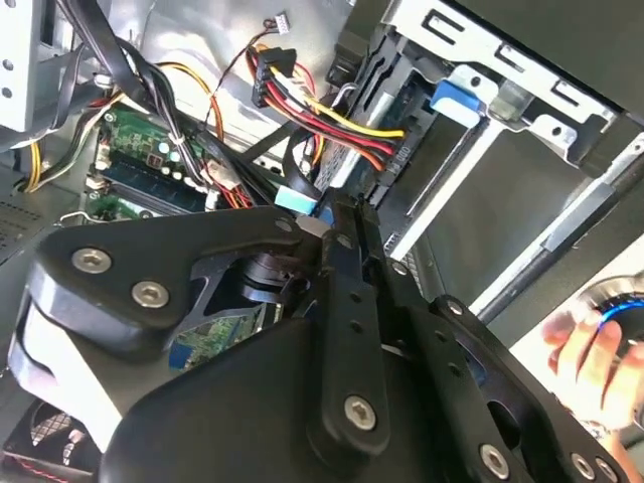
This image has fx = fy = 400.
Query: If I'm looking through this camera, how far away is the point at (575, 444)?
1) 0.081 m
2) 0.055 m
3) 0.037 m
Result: 1
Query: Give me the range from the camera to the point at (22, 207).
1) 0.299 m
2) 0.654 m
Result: 1
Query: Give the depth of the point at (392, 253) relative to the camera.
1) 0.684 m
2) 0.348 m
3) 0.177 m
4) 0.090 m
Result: 3
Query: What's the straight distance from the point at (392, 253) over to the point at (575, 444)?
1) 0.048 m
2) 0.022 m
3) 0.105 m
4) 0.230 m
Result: 3
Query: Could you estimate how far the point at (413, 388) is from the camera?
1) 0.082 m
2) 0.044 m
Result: 1
